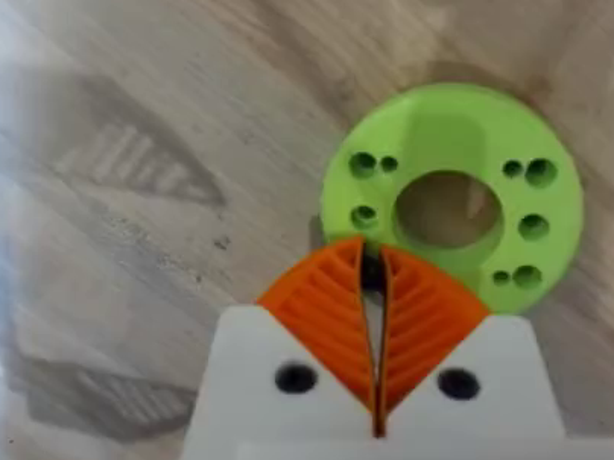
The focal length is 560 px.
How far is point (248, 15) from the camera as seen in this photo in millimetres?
195

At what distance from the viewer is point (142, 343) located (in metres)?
0.27

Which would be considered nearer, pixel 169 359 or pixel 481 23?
pixel 481 23

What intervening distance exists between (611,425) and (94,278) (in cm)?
23.2

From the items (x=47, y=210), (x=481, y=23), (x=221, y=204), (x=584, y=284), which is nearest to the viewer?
(x=481, y=23)

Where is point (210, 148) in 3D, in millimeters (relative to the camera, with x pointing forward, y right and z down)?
(218, -37, -32)

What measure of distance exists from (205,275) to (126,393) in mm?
84

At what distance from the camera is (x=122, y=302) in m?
0.26

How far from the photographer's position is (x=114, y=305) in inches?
10.24

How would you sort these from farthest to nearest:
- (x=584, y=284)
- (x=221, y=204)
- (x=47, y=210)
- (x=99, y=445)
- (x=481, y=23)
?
(x=99, y=445)
(x=47, y=210)
(x=221, y=204)
(x=584, y=284)
(x=481, y=23)

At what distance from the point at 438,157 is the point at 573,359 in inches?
4.18

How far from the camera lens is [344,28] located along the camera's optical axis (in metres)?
0.19

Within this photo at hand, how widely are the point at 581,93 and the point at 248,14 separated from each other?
0.12 meters

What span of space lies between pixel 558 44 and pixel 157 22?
5.45 inches

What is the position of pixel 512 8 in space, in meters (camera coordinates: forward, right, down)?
(0.173, 0.066, -0.071)

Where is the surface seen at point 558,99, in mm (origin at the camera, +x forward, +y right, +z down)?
(179, 84, -44)

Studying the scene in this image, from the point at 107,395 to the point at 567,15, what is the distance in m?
0.26

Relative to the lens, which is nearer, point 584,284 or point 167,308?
point 584,284

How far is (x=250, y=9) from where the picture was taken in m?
0.19

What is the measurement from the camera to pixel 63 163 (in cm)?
23.7

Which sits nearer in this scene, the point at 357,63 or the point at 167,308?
the point at 357,63

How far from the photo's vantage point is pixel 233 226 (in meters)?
0.23

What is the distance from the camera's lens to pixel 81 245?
0.824 ft
